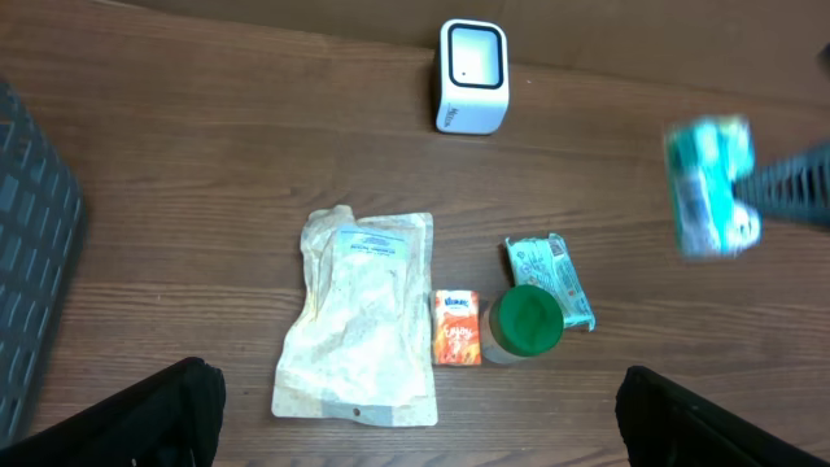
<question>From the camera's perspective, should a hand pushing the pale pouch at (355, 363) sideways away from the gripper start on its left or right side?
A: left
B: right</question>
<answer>B</answer>
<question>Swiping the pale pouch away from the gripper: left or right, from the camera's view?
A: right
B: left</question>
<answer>B</answer>
